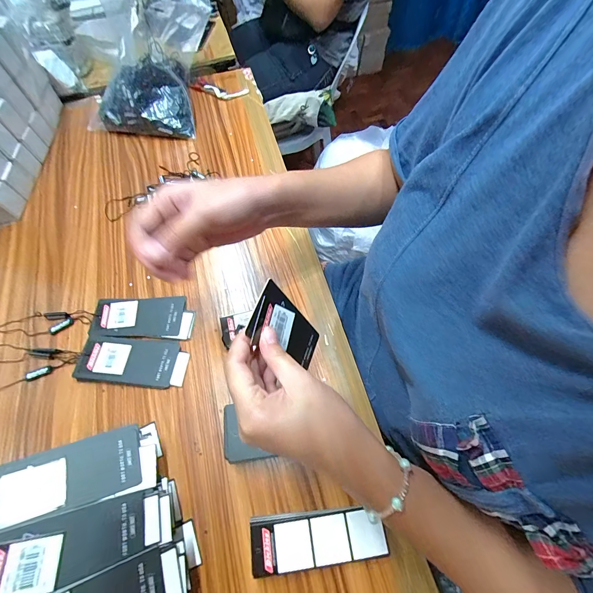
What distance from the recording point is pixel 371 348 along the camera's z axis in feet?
1.031

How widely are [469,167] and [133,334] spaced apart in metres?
0.375

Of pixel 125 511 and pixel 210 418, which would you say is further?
pixel 210 418

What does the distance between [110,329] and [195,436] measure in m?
0.167

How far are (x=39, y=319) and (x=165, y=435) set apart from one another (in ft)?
0.742

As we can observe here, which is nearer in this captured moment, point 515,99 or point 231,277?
point 515,99

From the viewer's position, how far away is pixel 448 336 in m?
0.204

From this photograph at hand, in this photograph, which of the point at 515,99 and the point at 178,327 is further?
the point at 178,327

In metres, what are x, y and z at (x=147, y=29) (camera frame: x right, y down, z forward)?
(-0.228, -0.409, 0.453)

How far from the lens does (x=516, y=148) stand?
160mm

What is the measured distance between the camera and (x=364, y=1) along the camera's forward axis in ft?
2.908

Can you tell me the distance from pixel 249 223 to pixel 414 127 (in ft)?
0.609

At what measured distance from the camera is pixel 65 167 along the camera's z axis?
502 millimetres

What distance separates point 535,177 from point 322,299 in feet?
0.831

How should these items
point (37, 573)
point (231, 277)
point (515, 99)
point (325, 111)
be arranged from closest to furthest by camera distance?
point (515, 99), point (37, 573), point (231, 277), point (325, 111)

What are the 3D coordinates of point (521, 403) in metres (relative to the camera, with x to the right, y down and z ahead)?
(0.118, 0.056, 0.156)

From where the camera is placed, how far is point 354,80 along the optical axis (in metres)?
2.039

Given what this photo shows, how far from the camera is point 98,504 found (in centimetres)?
25.1

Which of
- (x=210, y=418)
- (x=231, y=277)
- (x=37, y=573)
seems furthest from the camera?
(x=231, y=277)

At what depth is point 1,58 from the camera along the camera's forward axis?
1.392ft

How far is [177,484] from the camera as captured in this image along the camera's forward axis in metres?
0.298

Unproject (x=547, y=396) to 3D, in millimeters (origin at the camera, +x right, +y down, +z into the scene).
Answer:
(124, 50, 146)

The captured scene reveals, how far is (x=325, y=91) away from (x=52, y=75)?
81.3 centimetres
